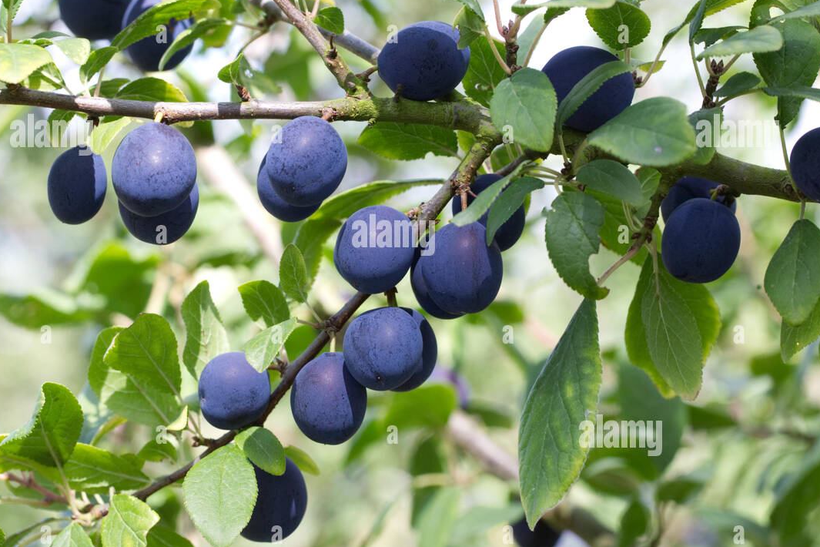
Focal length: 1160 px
The ripe damson fruit at (597, 100) appears at a camera distance of 0.34 metres.
The estimated depth of the green leaf at (559, 415) from the camera is 0.33 metres.
When the point at (160, 352) and the point at (125, 171) are compared by distance to the camera, the closer is the point at (125, 171).
Seen from the camera, the point at (223, 390) lies at a depth of 0.34 metres.
Measured from the camera, the point at (65, 468) is 0.37 metres away.
The vector from the ripe damson fruit at (597, 100) to the green leaf at (559, 415) has a length of 0.09 metres.
